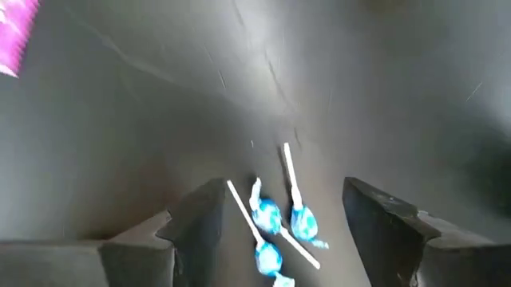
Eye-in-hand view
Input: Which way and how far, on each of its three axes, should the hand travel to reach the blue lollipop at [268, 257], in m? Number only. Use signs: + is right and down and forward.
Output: [0.00, 0.09, 0.06]
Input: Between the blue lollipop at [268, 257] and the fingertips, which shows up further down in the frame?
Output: the blue lollipop at [268, 257]
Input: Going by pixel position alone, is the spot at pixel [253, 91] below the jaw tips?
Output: no
